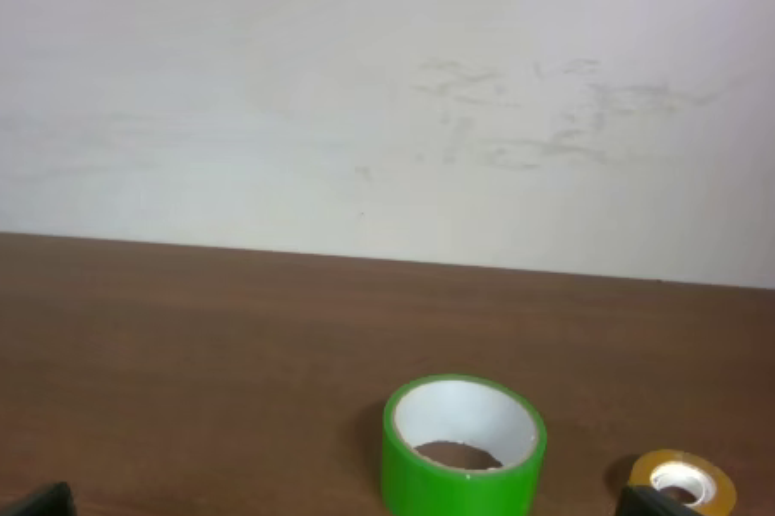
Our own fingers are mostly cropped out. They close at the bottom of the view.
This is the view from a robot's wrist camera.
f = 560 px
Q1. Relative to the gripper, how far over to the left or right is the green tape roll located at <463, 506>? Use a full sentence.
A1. Relative to the jaws, the side-to-side position of the green tape roll located at <463, 506> is 5.7cm right.

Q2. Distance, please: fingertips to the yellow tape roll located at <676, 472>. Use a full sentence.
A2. Measured at the fingertips, my distance to the yellow tape roll located at <676, 472> is 30.5cm.

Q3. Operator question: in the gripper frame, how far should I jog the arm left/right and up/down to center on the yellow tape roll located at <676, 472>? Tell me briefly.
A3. Move 19.0cm right and 15.2cm down.

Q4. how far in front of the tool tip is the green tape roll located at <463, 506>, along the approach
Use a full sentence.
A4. Along the tool axis, the green tape roll located at <463, 506> sits beyond the tool tip by 14.2cm.

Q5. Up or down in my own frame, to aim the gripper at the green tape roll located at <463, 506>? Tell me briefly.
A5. Shift down.

